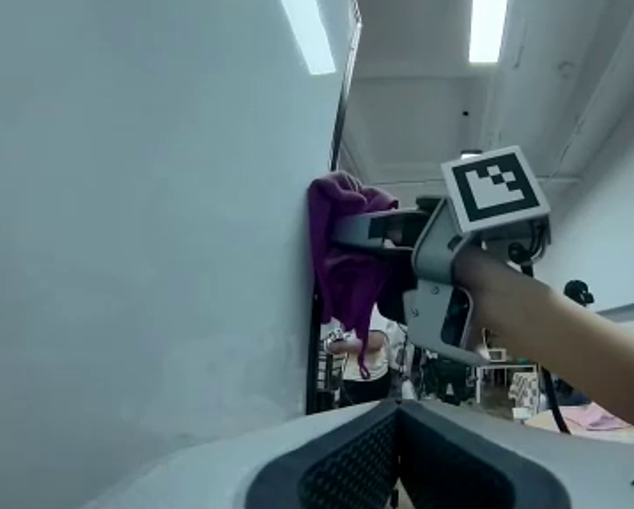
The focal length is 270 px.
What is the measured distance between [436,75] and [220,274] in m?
2.660

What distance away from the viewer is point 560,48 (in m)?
1.222

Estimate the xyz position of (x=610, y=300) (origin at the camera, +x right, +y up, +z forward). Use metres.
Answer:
(2.818, -0.442, 1.599)

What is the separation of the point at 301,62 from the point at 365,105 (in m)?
2.722

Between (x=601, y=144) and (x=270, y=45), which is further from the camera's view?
(x=601, y=144)

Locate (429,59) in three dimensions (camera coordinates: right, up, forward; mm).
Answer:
(847, 1686, 1863)

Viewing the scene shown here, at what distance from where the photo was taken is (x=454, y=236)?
0.163 m

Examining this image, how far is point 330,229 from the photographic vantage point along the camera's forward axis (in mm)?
263

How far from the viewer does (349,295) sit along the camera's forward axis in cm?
24.8

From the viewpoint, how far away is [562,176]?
7.261 ft

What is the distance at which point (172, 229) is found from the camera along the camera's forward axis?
0.419 feet

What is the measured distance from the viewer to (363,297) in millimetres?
242

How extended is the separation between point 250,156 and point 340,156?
3354 mm

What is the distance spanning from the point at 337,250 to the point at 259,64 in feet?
0.539

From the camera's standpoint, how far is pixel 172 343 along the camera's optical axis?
12.4cm

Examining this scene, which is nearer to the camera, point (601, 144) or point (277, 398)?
point (277, 398)

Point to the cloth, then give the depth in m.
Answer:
(344,265), 0.239 m

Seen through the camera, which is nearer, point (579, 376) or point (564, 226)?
point (579, 376)
